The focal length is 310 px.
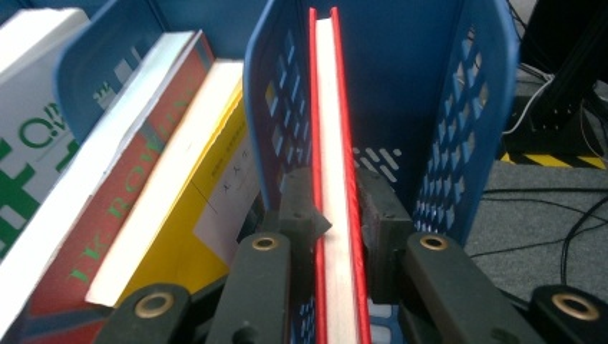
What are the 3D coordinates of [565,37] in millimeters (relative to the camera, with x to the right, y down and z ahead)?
(847, -434, 1001)

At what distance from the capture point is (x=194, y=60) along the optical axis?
171 millimetres

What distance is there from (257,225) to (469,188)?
5.59 inches

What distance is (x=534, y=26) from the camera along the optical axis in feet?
3.372

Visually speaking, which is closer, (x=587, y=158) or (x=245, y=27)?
(x=245, y=27)

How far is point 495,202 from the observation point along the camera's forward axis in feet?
3.335

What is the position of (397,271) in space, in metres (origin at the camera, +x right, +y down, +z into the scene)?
(0.024, 0.025, 0.078)

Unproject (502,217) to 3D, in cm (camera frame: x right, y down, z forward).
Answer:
(63.5, 14.3, 98.8)

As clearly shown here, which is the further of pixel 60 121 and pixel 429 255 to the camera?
pixel 60 121

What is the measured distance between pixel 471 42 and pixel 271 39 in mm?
85

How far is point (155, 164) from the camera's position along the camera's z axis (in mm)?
148

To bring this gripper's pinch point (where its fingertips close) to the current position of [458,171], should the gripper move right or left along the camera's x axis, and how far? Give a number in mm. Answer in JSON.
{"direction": "right", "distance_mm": 61}

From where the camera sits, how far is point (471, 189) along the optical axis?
11.8cm

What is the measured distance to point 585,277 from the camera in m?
0.864

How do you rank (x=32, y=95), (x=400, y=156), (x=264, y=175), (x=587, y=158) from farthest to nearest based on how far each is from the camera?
(x=587, y=158)
(x=400, y=156)
(x=32, y=95)
(x=264, y=175)

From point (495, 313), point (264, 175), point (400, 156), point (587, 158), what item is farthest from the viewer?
point (587, 158)

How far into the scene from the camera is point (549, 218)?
3.167 feet

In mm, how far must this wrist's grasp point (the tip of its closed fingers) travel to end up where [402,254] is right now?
41

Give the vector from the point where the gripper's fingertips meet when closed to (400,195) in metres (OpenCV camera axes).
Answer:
(0.081, 0.015, 0.177)

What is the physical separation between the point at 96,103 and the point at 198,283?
0.326ft

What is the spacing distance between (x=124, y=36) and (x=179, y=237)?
10.4 centimetres

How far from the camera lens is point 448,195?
0.157 m

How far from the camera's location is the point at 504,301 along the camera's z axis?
0.053 meters

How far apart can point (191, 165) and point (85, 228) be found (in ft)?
0.159

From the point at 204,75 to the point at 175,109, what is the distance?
3.3 cm

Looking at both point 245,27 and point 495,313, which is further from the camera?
point 245,27

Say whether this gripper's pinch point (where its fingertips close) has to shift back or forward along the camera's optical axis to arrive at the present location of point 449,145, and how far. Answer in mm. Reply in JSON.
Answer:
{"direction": "forward", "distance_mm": 45}
